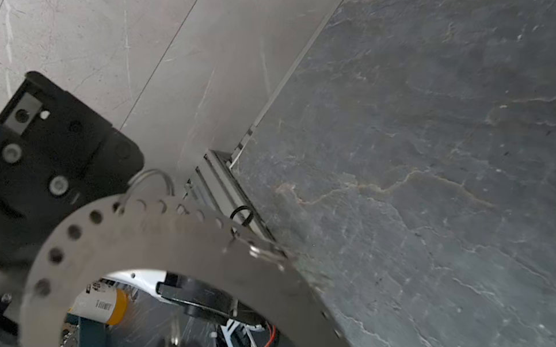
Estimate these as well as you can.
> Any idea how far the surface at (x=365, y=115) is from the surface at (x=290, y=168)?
I get 0.122 m.
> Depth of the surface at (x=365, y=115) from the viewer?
The surface at (x=365, y=115) sits about 0.520 m away.
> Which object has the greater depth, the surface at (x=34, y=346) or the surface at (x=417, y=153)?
The surface at (x=417, y=153) is more distant.
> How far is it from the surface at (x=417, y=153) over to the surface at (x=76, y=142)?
It comes to 0.373 m.
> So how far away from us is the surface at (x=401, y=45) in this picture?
Estimated at 0.522 m.
